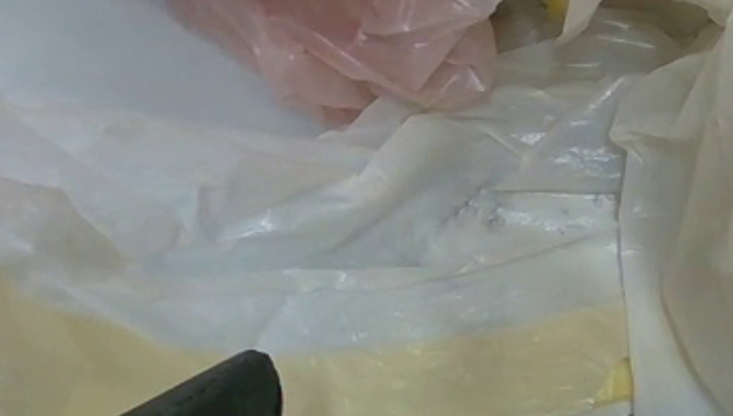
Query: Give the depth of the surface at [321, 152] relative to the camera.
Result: around 9 inches
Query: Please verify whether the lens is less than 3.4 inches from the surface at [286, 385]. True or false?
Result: false
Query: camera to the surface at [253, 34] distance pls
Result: around 8 inches
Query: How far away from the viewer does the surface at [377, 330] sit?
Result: around 8 inches
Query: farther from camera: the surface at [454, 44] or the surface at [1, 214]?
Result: the surface at [1, 214]
